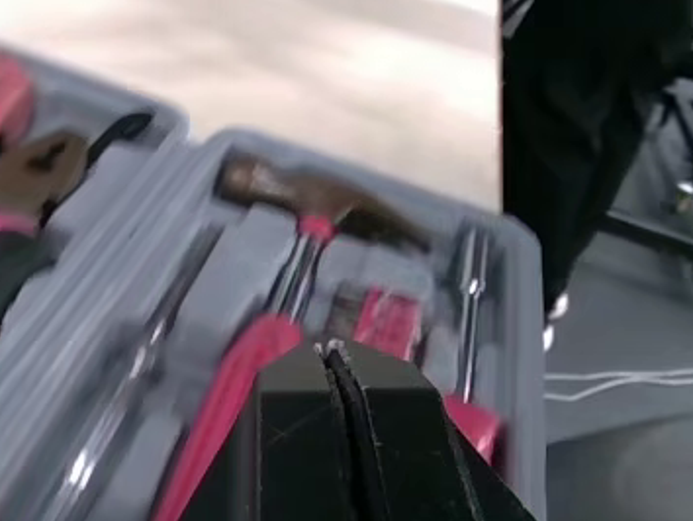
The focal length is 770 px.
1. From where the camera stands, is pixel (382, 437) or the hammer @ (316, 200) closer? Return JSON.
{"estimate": "pixel (382, 437)"}
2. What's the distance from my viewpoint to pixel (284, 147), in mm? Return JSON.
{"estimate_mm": 291}
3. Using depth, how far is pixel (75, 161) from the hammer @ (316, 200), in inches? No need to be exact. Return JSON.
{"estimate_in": 3}
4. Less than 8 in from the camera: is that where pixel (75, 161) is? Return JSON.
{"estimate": false}
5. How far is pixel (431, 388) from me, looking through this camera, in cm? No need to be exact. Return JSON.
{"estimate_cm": 8}
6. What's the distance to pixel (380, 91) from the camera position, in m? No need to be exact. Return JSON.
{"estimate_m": 0.39}
